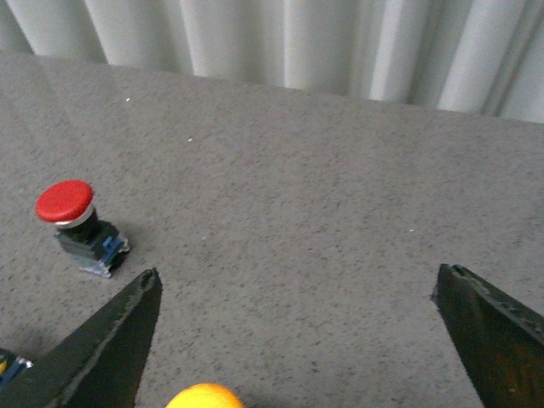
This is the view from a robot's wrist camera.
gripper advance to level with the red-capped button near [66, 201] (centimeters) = 14.5
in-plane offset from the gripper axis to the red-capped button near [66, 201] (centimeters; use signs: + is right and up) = [-14.5, -6.2]
